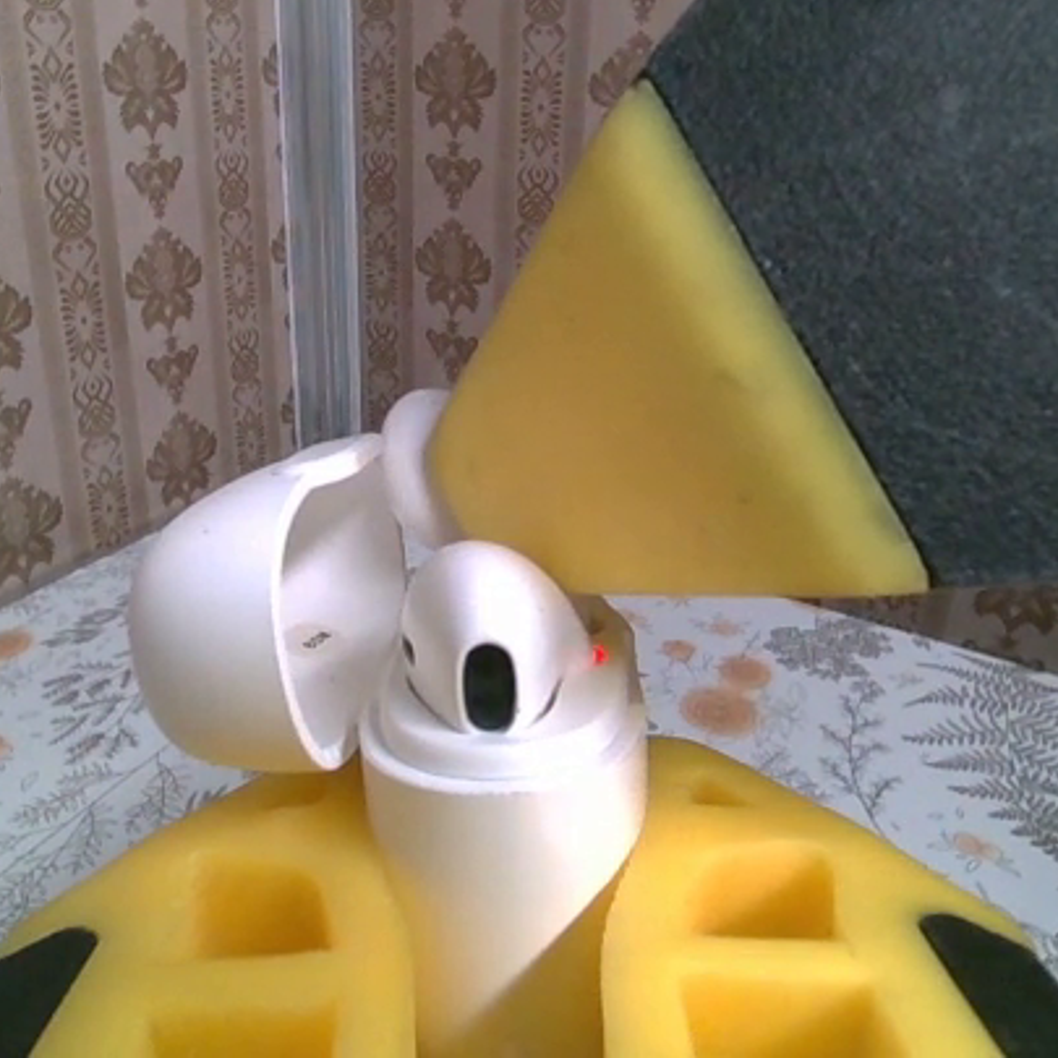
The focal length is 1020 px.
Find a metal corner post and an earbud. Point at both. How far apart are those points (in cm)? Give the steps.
Metal corner post: at (317, 233), depth ≈ 80.9 cm
Earbud: at (492, 633), depth ≈ 6.7 cm
Offset in the image plane ≈ 21.8 cm
Depth offset = 80.9 - 6.7 = 74.2 cm
Total distance = √(offset in the image plane² + depth offset²) = √(21.8² + 74.2²) = 77.3 cm
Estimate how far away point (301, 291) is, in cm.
82.8
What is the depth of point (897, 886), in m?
0.064
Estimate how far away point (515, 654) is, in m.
0.066
